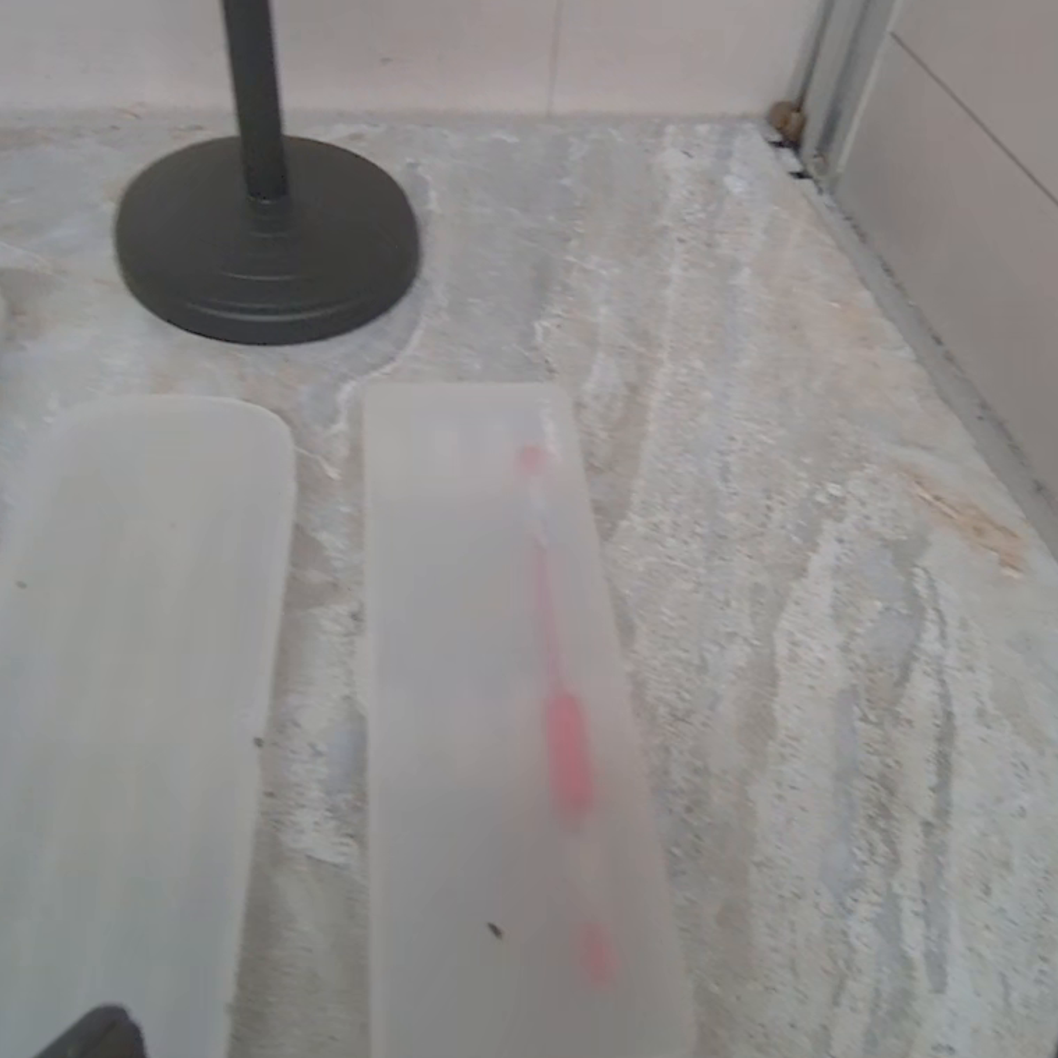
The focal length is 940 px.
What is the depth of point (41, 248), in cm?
35.8
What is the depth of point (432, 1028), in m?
0.21
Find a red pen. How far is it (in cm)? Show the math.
Pixel: (570, 756)
Endpoints: (525, 448), (599, 985)
Size in pixels = √((599 − 525)² + (985 − 448)²) = 542 px
Actual size ≈ 14.7 cm
Distance = focal length × actual size / size in pixels = 940 × 14.7 / 542 = 25.5 cm
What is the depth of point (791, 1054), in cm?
22.0
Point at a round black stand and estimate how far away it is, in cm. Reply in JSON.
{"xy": [269, 237], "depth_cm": 36.2}
